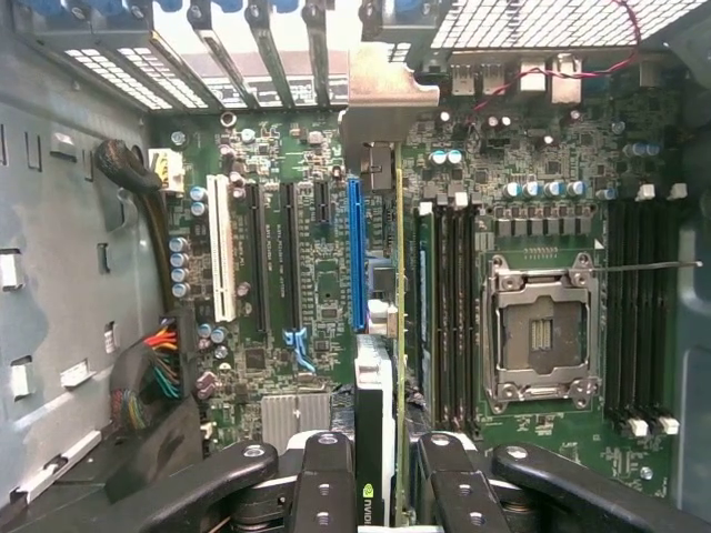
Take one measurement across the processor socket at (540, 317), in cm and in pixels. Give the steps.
Physical span: about 8.3 cm
Edges: (539, 270), (542, 399)
Span in the image = sqrt((542 - 539)^2 + (399 - 270)^2) = 129 px
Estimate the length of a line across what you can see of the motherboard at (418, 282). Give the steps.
Physical span: about 31.8 cm
Edges: (172, 276), (675, 290)
Span in the image = sqrt((675 - 172)^2 + (290 - 276)^2) = 503 px
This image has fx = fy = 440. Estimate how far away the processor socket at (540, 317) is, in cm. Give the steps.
Distance from the camera = focal length * physical span / span in the image = 440 * 8.3 / 129 = 28.3 cm
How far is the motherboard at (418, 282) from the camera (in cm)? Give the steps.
Distance from the camera = focal length * physical span / span in the image = 440 * 31.8 / 503 = 27.8 cm
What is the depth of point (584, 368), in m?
0.279
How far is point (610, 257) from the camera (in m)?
0.276
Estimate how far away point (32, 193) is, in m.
0.162
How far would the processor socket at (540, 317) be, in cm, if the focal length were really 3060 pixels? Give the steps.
Distance from the camera = focal length * physical span / span in the image = 3060 * 8.3 / 129 = 196.9 cm
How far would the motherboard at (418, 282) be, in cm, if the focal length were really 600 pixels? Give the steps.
Distance from the camera = focal length * physical span / span in the image = 600 * 31.8 / 503 = 37.9 cm
